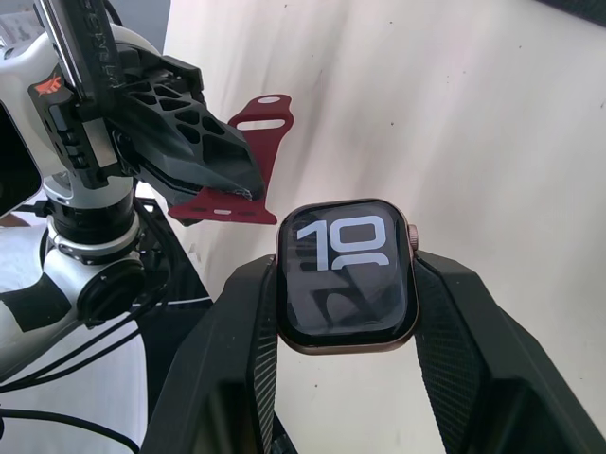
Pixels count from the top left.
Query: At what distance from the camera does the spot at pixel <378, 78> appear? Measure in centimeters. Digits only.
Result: 19.5
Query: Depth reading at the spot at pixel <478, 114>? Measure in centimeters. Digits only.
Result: 14.8
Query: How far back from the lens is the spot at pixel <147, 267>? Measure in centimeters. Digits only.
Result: 34.7
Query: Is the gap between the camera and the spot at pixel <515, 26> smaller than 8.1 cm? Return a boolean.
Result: False
